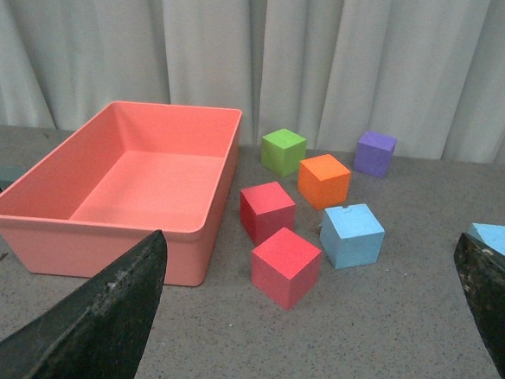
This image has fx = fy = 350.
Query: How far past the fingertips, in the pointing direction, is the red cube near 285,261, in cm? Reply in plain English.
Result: The approach depth from the fingertips to the red cube near 285,261 is about 21.3 centimetres.
